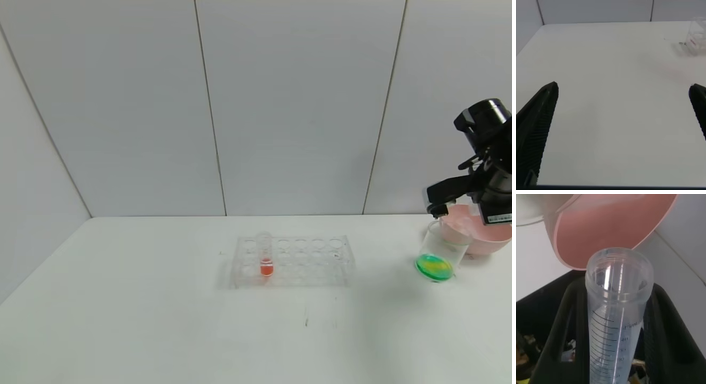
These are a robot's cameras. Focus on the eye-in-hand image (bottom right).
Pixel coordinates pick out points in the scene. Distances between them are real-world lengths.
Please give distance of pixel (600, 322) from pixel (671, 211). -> 32.0 cm.
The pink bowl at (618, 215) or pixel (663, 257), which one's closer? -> The pink bowl at (618, 215).
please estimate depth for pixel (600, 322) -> 11.5 cm.
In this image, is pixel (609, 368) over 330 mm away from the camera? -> No.
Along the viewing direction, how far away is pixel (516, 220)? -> 24.9 cm.
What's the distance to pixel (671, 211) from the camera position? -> 38.5 cm.
